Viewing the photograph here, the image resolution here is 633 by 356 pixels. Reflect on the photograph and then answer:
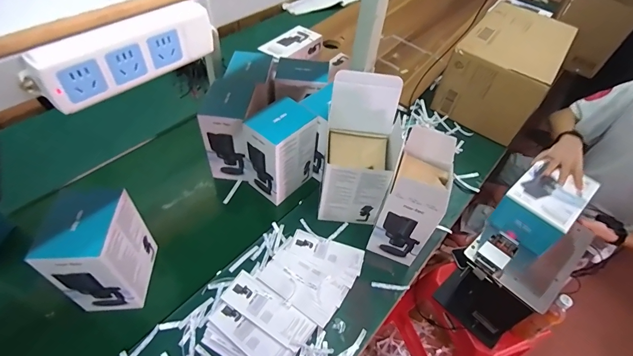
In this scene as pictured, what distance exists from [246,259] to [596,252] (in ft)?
3.880

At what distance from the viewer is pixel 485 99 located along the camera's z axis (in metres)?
1.127

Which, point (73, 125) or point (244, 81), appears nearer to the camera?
point (244, 81)

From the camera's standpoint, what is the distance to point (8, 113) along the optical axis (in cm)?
107.7

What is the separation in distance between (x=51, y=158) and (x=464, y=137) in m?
1.376

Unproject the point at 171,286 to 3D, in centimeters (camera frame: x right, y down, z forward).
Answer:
(-57.6, 43.2, 135.4)

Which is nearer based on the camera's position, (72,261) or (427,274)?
(72,261)

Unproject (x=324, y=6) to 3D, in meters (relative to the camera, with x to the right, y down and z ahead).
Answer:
(0.044, -0.905, 1.793)

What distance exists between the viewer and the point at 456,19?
5.892 ft

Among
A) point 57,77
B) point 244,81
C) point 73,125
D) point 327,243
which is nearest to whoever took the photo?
point 57,77

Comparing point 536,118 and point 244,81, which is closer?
point 244,81

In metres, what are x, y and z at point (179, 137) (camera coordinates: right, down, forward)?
(-0.465, -0.138, 1.158)

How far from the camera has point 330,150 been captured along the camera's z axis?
80.4cm

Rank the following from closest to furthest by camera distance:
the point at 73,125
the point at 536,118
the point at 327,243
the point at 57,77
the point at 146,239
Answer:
the point at 57,77, the point at 146,239, the point at 327,243, the point at 73,125, the point at 536,118

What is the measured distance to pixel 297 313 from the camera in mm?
718

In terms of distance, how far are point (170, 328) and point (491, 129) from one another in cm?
110.7

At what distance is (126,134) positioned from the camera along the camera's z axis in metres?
1.214

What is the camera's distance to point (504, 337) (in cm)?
99.8

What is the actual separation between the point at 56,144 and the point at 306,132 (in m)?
0.865

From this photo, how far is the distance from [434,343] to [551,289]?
783mm

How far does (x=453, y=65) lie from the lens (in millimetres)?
1120

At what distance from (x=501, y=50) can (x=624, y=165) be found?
51.2cm

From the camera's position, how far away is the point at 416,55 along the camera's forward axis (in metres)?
1.511
